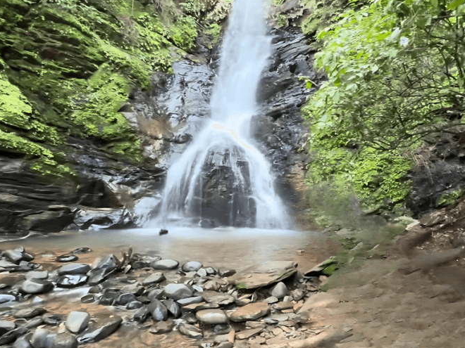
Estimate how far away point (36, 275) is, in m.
5.016
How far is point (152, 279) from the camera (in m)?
4.857
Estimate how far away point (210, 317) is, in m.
3.545
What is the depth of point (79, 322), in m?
3.490
